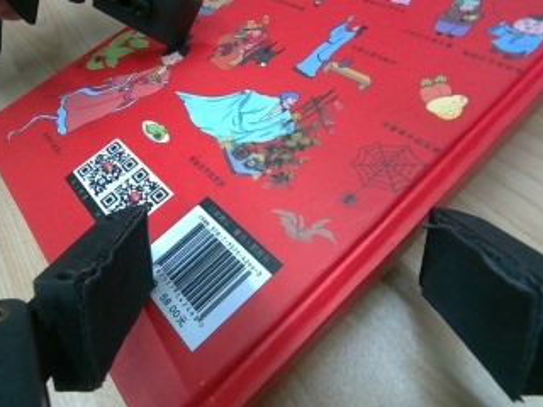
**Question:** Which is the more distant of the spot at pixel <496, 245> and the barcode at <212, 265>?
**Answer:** the barcode at <212, 265>

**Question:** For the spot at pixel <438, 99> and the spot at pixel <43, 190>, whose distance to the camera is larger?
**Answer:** the spot at pixel <43, 190>

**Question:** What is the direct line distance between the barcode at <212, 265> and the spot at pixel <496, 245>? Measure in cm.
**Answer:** 6.1 cm

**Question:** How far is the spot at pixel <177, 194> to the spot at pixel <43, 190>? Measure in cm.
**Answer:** 6.0 cm

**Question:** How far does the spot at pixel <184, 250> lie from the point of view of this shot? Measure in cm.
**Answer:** 9.7 cm

